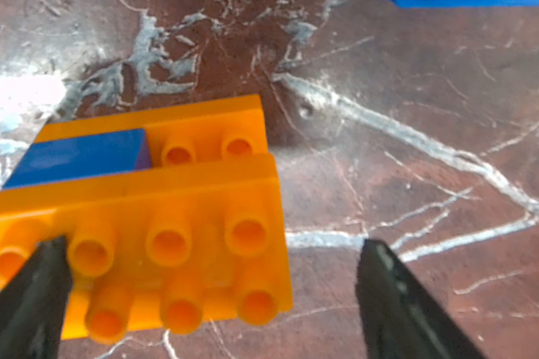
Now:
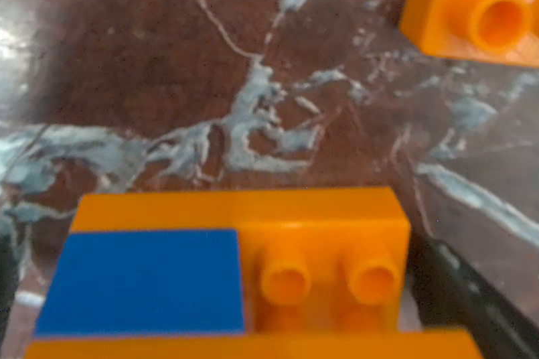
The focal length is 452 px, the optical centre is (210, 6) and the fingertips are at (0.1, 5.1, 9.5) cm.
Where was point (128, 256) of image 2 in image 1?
[65, 149]
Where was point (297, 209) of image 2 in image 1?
[186, 112]
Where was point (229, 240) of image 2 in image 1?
[137, 134]
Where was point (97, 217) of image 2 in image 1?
[49, 133]
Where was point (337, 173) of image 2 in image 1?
[216, 89]
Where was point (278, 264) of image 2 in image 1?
[171, 145]
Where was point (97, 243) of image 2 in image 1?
[48, 145]
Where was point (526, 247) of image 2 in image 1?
[367, 129]
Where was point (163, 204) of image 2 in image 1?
[95, 122]
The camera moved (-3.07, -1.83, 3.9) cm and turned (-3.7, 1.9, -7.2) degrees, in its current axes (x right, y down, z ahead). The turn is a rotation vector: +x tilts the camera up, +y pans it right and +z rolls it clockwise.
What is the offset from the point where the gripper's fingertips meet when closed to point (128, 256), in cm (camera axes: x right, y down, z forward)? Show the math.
Same point in image 1: (65, 149)
Lens distortion: small
With the camera's turn undone = (65, 149) rotated by (3.7, -1.9, 7.2) degrees = (36, 99)
Disparity in y = 99 - 256 = -157 px
Pixels from centre = 99 - 6 = 93 px
Depth = (focal length * move down - pixels from centre * move ahead) / disparity = (452 * (-1.83) - 93 * 3.9) / (-157) = (-827.16 - 362.7) / (-157) = -1189.86 / (-157) = 7.6 cm
Right of the camera: about -1.4 cm
Down from the camera: about 3.9 cm
Offset = (right, down, depth) - fingertips = (-1.4, 3.9, 7.6) - (0.1, 5.1, 9.5) = (-1.5, -1.2, -1.9) cm
Would closing now pinch that exact spot? no
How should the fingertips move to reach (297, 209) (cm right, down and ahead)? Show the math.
Same point in image 1: (186, 112)
Lens distortion: small
With the camera's turn undone = (186, 112) rotated by (3.7, -1.9, 7.2) degrees = (160, 77)
Disparity in x = 160 - 297 = -137 px
Pixels from centre = 160 - 210 = -50 px
Depth = (focal length * move right - pixels from centre * move ahead) / disparity = (452 * (-3.07) - (-50) * 3.9) / (-137) = (-1387.64 - (-195)) / (-137) = -1192.64 / (-137) = 8.7 cm
Right of the camera: about 1.7 cm
Down from the camera: about 3.7 cm
Offset = (right, down, depth) - fingertips = (1.7, 3.7, 8.7) - (0.1, 5.1, 9.5) = (1.6, -1.4, -0.8) cm
Would closing now pinch that exact spot? maybe
